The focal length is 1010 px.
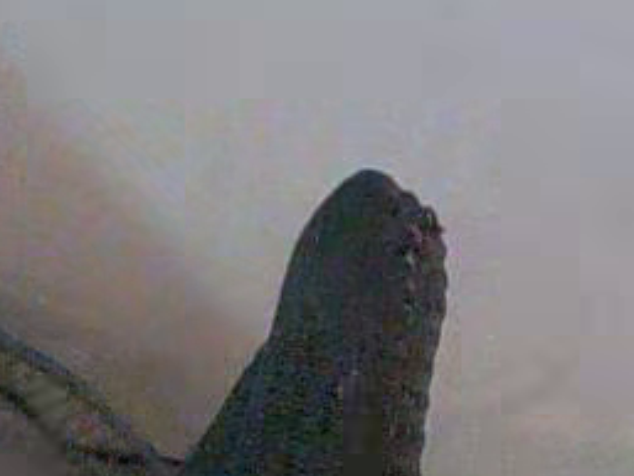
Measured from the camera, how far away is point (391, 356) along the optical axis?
0.262 feet

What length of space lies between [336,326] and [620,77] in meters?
0.17

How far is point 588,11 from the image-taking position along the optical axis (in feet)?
0.68

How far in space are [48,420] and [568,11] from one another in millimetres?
399

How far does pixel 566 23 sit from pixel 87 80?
146 mm

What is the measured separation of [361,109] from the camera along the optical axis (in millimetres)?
270

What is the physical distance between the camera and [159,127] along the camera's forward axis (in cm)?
31.2

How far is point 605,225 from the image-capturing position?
0.28 meters

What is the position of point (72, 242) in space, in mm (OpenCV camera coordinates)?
(-93, 2, 417)

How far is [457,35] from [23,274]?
11.54 inches

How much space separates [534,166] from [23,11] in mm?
141

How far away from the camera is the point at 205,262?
15.56 inches

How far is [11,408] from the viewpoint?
1.695 ft

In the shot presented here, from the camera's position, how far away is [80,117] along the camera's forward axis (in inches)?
12.62

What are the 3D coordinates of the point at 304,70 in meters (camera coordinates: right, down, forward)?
(-0.002, -0.043, 0.262)

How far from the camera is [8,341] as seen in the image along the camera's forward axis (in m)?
0.52

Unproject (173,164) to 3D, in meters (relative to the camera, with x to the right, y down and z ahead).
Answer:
(-0.044, -0.023, 0.330)
